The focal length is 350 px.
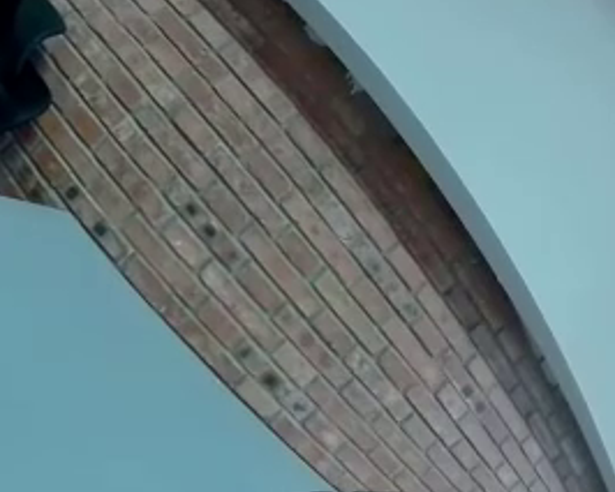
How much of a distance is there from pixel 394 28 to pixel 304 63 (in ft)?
0.73

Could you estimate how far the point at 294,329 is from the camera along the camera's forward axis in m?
0.78

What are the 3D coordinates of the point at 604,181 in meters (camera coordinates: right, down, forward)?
(0.779, -0.211, 0.765)

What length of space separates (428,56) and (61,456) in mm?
909

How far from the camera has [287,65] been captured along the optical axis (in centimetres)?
82.3

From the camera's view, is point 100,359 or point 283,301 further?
point 283,301

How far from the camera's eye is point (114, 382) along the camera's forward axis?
415 mm

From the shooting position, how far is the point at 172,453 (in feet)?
1.28

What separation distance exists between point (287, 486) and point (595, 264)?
0.92 m

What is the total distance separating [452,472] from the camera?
2.648ft

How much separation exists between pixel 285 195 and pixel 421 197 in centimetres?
33.0

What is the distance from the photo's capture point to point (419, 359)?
0.82 m

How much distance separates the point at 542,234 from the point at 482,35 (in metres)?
0.49

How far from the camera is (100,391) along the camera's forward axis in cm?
37.5

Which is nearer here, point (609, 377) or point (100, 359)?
point (100, 359)

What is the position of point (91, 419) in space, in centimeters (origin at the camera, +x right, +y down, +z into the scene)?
(-24.3, 17.9, 32.1)

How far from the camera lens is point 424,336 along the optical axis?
32.32 inches

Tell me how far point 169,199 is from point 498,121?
2.465ft

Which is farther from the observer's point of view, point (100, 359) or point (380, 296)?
point (380, 296)

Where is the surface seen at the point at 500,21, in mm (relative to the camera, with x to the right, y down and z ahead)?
(455, -577, 752)

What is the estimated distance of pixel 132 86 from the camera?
2.540 feet
